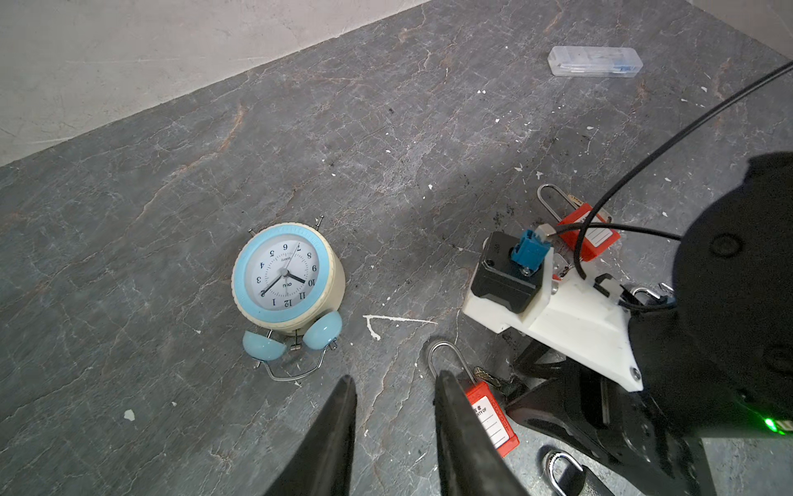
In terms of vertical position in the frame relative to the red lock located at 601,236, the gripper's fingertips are further down.
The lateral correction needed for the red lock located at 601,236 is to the right.
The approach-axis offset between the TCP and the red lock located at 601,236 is 0.18 m.
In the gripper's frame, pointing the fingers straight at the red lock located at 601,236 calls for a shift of 0.21 m right and 0.04 m down.
